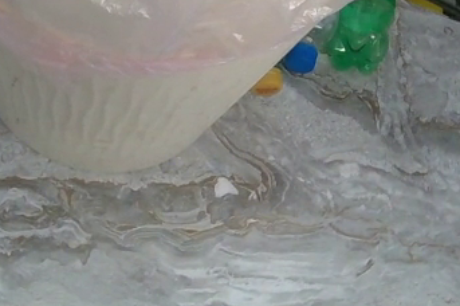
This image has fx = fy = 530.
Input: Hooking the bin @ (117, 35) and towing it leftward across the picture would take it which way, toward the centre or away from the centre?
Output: away from the centre
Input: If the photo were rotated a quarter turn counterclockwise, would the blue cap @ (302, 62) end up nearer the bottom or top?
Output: top
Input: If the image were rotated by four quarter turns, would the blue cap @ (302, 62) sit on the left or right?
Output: right
